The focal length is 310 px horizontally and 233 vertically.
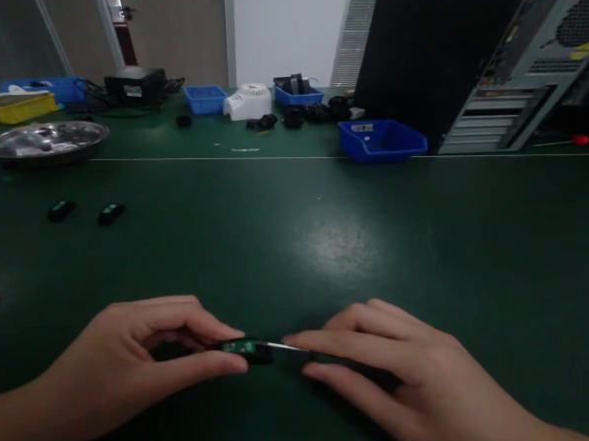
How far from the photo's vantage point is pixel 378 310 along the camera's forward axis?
0.236m

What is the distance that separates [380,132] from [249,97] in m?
0.323

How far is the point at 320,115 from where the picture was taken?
69.7 centimetres

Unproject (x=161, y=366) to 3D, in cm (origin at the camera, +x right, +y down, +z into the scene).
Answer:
(-7.8, 11.1, 18.5)

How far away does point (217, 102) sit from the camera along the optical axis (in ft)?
2.340

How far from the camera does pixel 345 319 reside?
0.761 ft

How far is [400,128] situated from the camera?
1.969 feet

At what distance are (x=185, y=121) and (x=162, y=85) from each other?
1.006ft

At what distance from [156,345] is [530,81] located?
679 mm

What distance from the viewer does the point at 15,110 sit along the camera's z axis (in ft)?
1.949

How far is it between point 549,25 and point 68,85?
1049 mm

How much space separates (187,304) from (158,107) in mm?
782

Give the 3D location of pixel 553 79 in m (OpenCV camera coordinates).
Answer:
(0.404, -0.297, 0.508)

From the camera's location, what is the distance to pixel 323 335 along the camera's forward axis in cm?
21.7

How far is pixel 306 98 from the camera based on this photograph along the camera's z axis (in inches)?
29.93

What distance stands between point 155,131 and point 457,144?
61.1 cm

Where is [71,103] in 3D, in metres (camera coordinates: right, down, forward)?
(-0.598, -0.418, 0.707)

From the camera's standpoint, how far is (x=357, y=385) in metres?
0.210
